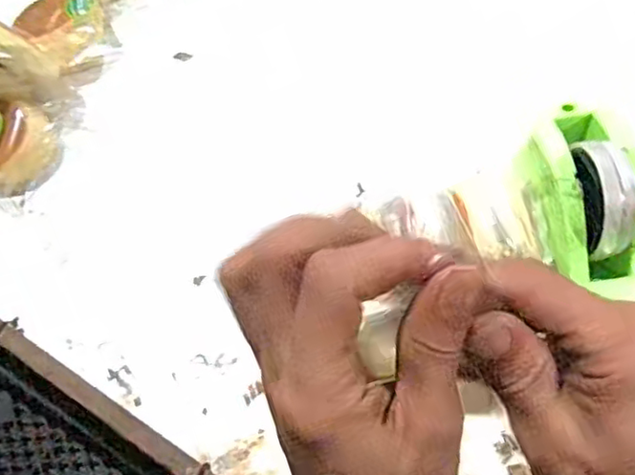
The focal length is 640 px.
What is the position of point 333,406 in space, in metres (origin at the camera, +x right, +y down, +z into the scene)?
(0.005, 0.051, 0.187)

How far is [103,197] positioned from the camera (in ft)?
1.968

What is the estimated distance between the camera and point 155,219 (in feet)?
1.961

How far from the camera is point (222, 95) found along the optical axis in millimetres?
653

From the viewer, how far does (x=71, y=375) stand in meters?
0.506

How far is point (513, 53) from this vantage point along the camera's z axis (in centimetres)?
66.7

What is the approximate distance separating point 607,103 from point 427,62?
17.5 cm

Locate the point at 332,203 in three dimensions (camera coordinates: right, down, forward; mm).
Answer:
(13, -28, 583)

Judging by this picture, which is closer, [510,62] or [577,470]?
[577,470]

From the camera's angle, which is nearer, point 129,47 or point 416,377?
point 416,377

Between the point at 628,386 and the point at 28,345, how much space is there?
47.0cm

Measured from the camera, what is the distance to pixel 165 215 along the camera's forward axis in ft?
1.970

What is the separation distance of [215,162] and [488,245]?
0.925ft

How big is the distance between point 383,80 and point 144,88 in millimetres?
237

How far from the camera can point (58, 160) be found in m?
0.607

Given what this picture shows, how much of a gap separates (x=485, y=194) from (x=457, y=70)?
22.3cm

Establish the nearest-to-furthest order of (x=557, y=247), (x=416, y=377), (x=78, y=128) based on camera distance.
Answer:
1. (x=416, y=377)
2. (x=557, y=247)
3. (x=78, y=128)

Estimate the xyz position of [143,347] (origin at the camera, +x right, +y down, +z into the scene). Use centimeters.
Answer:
(-14.6, 9.5, 53.0)

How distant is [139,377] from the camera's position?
0.514 metres

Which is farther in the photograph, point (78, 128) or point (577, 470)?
point (78, 128)

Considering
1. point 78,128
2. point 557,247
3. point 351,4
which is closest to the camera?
point 557,247

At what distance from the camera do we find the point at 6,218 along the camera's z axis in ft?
1.892
